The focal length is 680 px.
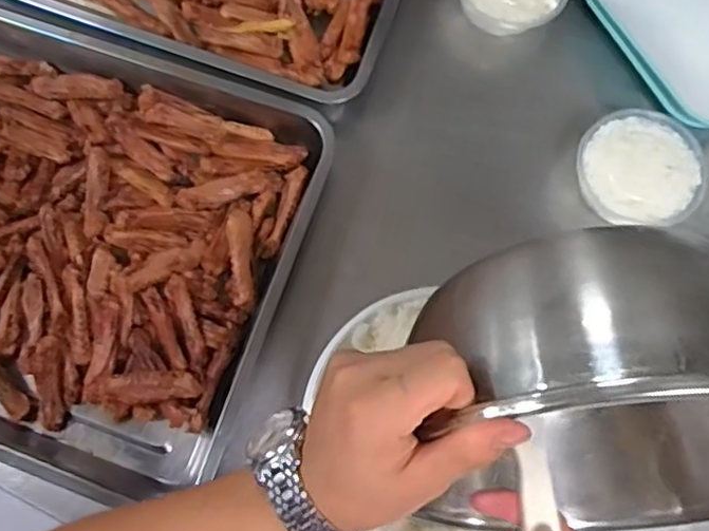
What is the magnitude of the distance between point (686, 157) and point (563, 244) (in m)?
0.322

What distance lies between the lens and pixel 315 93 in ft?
2.220

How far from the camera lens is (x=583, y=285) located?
40.8cm

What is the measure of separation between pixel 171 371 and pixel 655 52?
1.894 ft

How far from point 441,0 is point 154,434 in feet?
1.838

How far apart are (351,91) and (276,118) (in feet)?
0.259

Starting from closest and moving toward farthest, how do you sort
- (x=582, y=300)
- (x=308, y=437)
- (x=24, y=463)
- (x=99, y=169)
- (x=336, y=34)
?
(x=308, y=437) < (x=582, y=300) < (x=24, y=463) < (x=99, y=169) < (x=336, y=34)

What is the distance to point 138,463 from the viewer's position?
59.3 cm

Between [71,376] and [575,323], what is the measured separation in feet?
1.441

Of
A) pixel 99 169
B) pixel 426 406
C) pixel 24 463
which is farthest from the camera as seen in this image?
pixel 99 169

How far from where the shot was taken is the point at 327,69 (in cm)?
69.8

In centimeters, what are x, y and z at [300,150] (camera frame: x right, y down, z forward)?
(-5.6, -11.2, 65.8)

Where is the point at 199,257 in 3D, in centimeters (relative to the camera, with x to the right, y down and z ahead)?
(-14.8, -0.8, 62.1)

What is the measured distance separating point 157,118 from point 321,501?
44.5cm

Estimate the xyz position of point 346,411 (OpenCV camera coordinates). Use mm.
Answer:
(-6, 67, 312)

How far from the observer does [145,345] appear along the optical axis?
0.599m

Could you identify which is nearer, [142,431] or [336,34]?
[142,431]

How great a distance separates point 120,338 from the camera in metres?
0.599

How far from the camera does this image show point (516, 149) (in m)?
0.730

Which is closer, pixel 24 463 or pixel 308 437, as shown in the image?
pixel 308 437

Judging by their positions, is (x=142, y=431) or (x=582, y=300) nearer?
(x=582, y=300)

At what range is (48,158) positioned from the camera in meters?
0.635

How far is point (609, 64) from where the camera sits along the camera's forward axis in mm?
751
